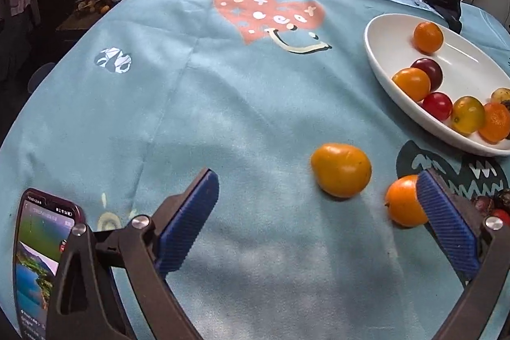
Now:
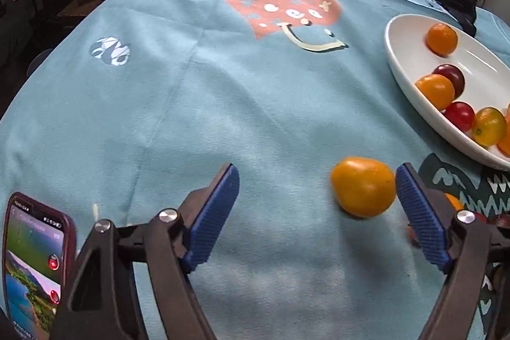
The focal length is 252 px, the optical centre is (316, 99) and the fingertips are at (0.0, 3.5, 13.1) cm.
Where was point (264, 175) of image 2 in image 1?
[253, 162]
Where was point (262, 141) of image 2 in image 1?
[250, 133]
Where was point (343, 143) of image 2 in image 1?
[324, 134]
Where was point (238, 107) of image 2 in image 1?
[229, 105]
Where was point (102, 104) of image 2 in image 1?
[108, 107]
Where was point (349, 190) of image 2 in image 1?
[326, 171]
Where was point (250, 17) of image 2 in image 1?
[239, 25]
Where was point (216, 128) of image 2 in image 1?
[210, 123]
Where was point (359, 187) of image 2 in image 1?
[335, 169]
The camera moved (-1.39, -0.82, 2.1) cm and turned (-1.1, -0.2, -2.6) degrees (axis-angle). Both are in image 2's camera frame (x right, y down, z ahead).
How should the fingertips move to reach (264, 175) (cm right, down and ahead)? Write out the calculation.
In image 1: (253, 162)
Lens distortion: small
With the camera's turn undone = (253, 162) rotated by (1.1, 0.2, 2.6) degrees = (252, 154)
Parallax in y = 154 − 175 = -21 px
Pixels from centre = 154 − 99 = 55 px
Depth = (focal length × move down − pixels from centre × move ahead) / parallax = (252 × (-0.82) − 55 × 2.1) / (-21) = (-206.64 − 115.5) / (-21) = -322.14 / (-21) = 15.3 cm
Right of the camera ≈ -3.3 cm
Down from the camera ≈ 4.9 cm
From the fingertips = (right, down, depth) − fingertips = (-3.3, 4.9, 15.3) − (0.0, 3.5, 13.1) = (-3.3, 1.4, 2.2) cm
Between the fingers? no
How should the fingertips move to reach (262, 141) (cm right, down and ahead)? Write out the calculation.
In image 1: (250, 133)
Lens distortion: small
With the camera's turn undone = (250, 133) rotated by (1.1, 0.2, 2.6) degrees = (250, 125)
Parallax in y = 125 − 141 = -16 px
Pixels from centre = 125 − 99 = 26 px
Depth = (focal length × move down − pixels from centre × move ahead) / parallax = (252 × (-0.82) − 26 × 2.1) / (-16) = (-206.64 − 54.6) / (-16) = -261.24 / (-16) = 16.3 cm
Right of the camera = (x − centre x) × depth / focal length = (262 − 316) × 16.3 / 252 = -3.5 cm
Down from the camera = (y − centre y) × depth / focal length = (141 − 99) × 16.3 / 252 = 2.7 cm
From the fingertips = (right, down, depth) − fingertips = (-3.5, 2.7, 16.3) − (0.0, 3.5, 13.1) = (-3.5, -0.8, 3.2) cm
Between the fingers? no
